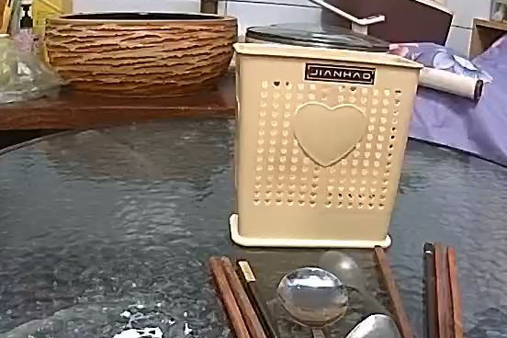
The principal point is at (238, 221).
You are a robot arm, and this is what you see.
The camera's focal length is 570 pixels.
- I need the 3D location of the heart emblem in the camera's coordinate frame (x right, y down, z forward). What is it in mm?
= (60, -61, 423)
